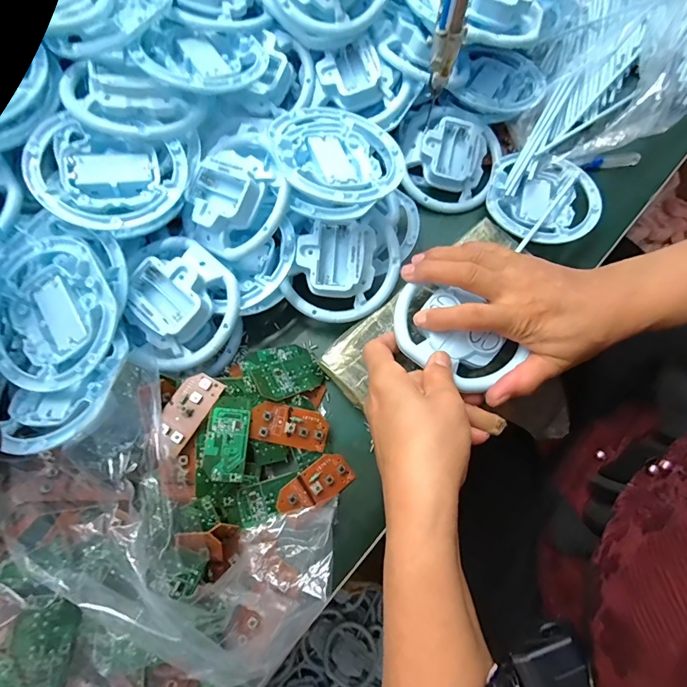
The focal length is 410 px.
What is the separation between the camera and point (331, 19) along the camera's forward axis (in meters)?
0.344

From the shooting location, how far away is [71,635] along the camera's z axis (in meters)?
0.230

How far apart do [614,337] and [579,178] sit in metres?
0.184

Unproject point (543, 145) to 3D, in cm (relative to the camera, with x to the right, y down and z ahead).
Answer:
(19.7, -19.5, 40.1)

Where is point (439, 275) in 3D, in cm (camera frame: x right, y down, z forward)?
(7.0, -5.0, 29.9)

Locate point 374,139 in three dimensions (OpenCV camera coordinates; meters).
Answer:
(0.026, -0.169, 0.338)

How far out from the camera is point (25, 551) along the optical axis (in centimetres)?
21.6

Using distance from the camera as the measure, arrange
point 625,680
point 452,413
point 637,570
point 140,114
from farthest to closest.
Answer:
point 140,114 → point 452,413 → point 637,570 → point 625,680

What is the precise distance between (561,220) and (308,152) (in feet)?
0.783

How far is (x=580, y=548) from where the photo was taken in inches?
11.54

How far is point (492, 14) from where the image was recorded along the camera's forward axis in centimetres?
33.6

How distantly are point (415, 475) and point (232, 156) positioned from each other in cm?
27.2

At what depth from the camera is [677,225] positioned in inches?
39.38

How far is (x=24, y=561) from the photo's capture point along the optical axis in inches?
8.33

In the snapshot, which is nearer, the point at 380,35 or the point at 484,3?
the point at 484,3

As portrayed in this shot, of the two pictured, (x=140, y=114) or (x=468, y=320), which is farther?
(x=140, y=114)

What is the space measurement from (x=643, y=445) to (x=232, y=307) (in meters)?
0.335

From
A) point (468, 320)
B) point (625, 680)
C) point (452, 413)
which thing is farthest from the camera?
point (468, 320)

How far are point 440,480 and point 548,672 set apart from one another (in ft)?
0.304

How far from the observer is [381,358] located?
28.0 cm

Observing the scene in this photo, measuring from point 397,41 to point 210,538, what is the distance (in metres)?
0.431

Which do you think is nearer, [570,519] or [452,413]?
[452,413]

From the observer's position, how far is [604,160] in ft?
1.342
